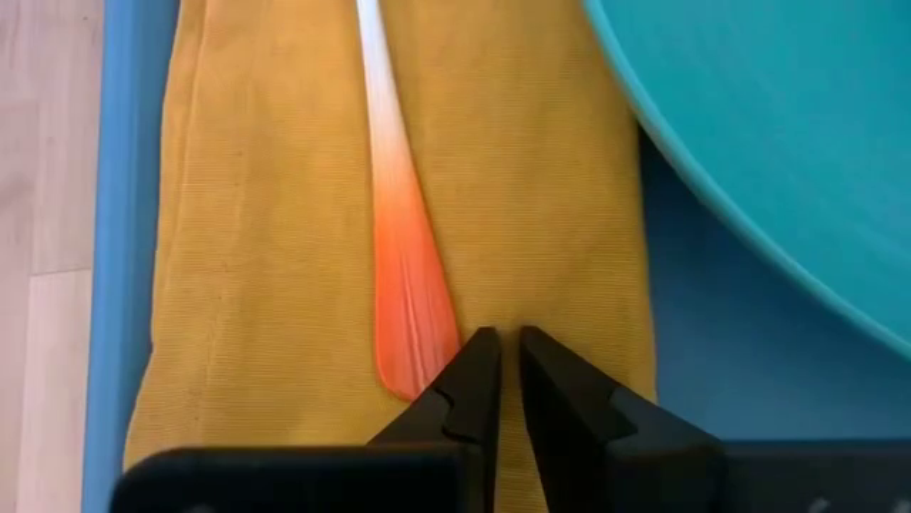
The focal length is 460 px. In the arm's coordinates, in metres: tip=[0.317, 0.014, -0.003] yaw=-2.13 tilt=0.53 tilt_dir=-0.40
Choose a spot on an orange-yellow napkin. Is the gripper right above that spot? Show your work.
Orange-yellow napkin: pixel (271, 214)
Where the gripper would land: (501, 341)
Offset right in the picture ≈ -0.053 m
Offset up in the picture ≈ 0.030 m
Picture right, in the arm's axes = (cos(yaw), sin(yaw)) = (cos(-2.13), sin(-2.13)) = (-0.531, -0.848)
Picture up, in the arm's axes = (-sin(yaw), cos(yaw)) = (0.848, -0.531)
Move = offset right × picture right + offset up × picture up = -0.053 × (-0.531, -0.848) + 0.030 × (0.848, -0.531) = (0.054, 0.029) m
Goal = tip + move = (0.317, 0.014) + (0.054, 0.029) = (0.371, 0.043) m
Distance to move = √(0.054² + 0.029²) = 0.061 m
Lined up (within 0.02 m)? 0.061 ≥ 0.02, so no
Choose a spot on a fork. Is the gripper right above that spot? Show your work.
Fork: pixel (403, 271)
Where the gripper would land: (501, 341)
Offset right in the picture ≈ -0.021 m
Offset up in the picture ≈ 0.015 m
Picture right, in the arm's axes = (cos(yaw), sin(yaw)) = (cos(-2.13), sin(-2.13)) = (-0.531, -0.848)
Picture up, in the arm's axes = (-sin(yaw), cos(yaw)) = (0.848, -0.531)
Move = offset right × picture right + offset up × picture up = -0.021 × (-0.531, -0.848) + 0.015 × (0.848, -0.531) = (0.024, 0.010) m
Goal = tip + move = (0.317, 0.014) + (0.024, 0.010) = (0.341, 0.024) m
Distance to move = √(0.024² + 0.010²) = 0.026 m
Lined up (within 0.02 m)? 0.026 ≥ 0.02, so no
